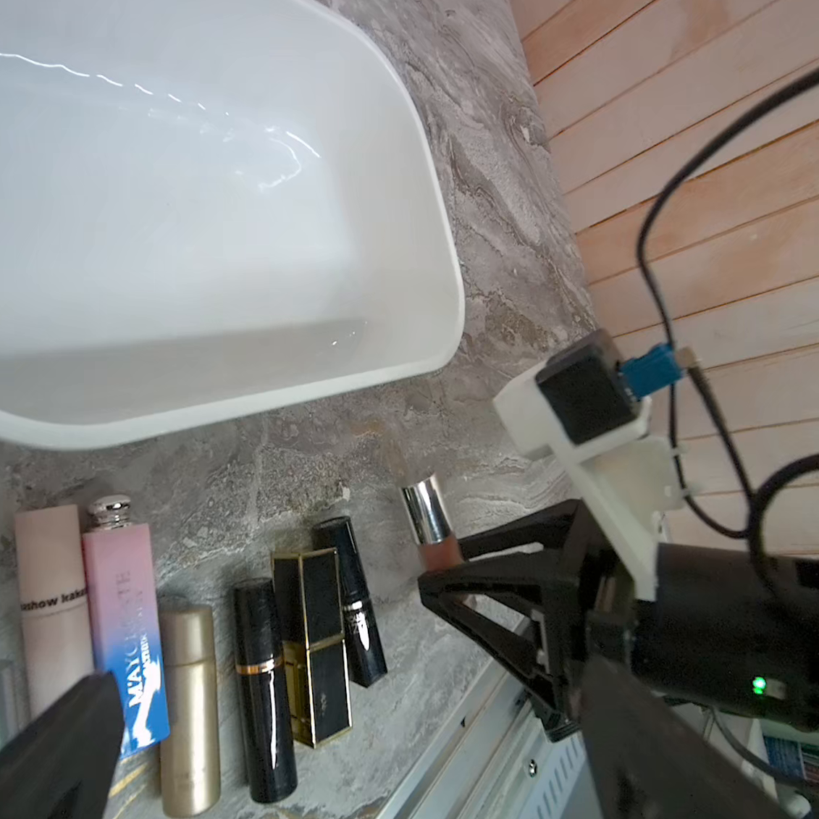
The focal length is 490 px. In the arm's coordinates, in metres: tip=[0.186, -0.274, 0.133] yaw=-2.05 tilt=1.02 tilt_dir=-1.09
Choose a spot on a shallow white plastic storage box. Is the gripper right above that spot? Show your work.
Shallow white plastic storage box: at (446, 260)
Where the gripper would land: (149, 641)
Error right in the picture: about 0.118 m
Error up in the picture: about 0.166 m
Picture right, in the arm's axes = (cos(yaw), sin(yaw)) = (cos(-2.05), sin(-2.05)) = (-0.461, -0.887)
Picture up, in the arm's axes = (-sin(yaw), cos(yaw)) = (0.887, -0.461)
Move = error right * picture right + error up * picture up = 0.118 * (-0.461, -0.887) + 0.166 * (0.887, -0.461) = (0.093, -0.181) m
New position = tip + move = (0.186, -0.274) + (0.093, -0.181) = (0.279, -0.455) m
Length of the move = sqrt(0.093^2 + (-0.181)^2) = 0.203 m
Lined up (within 0.02 m)? 0.203 >= 0.02, so no
